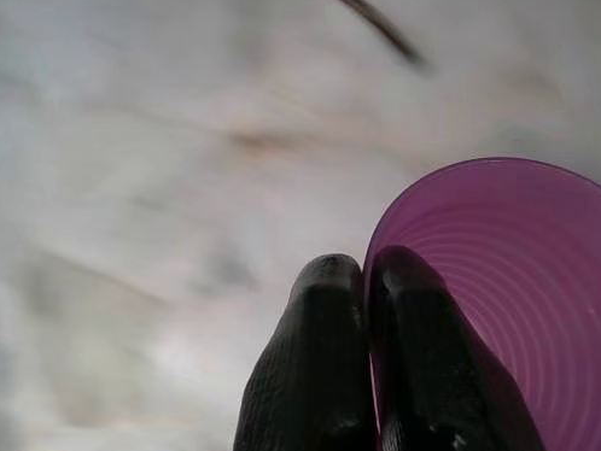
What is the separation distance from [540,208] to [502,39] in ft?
2.58

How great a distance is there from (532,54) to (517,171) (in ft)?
2.56

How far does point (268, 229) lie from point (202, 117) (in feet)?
0.93

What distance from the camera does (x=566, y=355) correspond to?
0.413 ft

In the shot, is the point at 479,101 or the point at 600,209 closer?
the point at 600,209

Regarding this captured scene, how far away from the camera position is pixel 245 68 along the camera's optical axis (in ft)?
3.12

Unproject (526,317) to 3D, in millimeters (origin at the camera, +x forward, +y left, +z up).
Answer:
(135, -65, -27)

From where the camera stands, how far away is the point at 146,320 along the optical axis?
0.87m

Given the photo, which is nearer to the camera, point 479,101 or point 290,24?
point 479,101

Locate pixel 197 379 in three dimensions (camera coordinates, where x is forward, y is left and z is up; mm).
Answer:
(807, 170, -255)

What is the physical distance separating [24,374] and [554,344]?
40.71 inches

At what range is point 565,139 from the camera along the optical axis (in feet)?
2.46

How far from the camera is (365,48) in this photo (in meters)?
0.86

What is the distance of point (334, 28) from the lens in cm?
89.9

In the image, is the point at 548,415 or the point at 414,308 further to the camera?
the point at 548,415

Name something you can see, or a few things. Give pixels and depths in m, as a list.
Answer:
- purple cup (541, 323): 0.133 m

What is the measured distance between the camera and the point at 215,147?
923mm

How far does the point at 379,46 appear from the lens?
857mm
